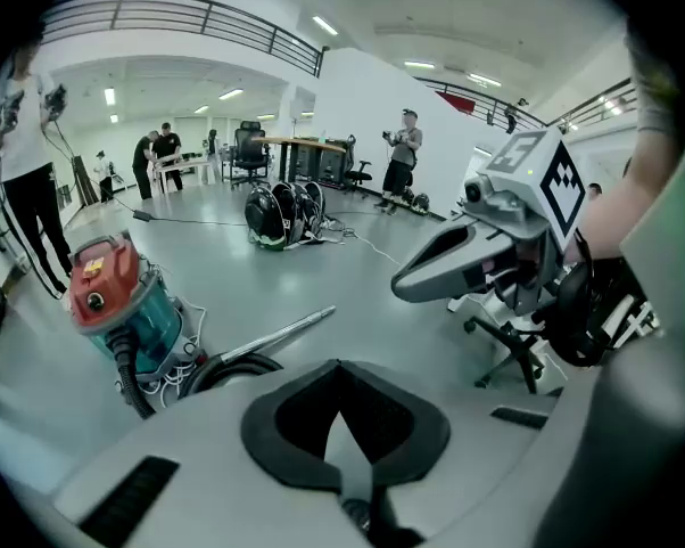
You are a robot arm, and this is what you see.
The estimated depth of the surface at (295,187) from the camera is 1.173 metres.
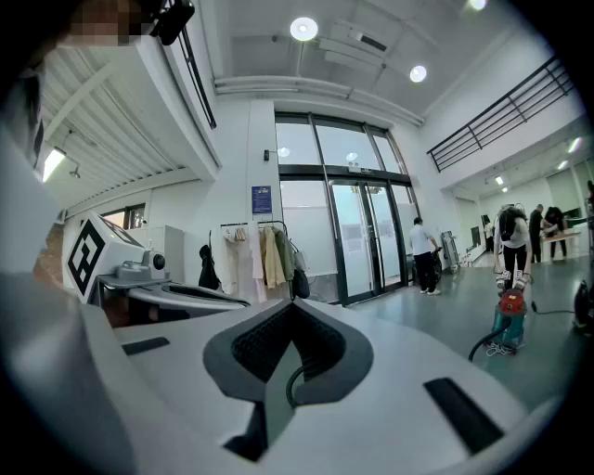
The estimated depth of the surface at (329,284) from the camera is 2.419 metres.
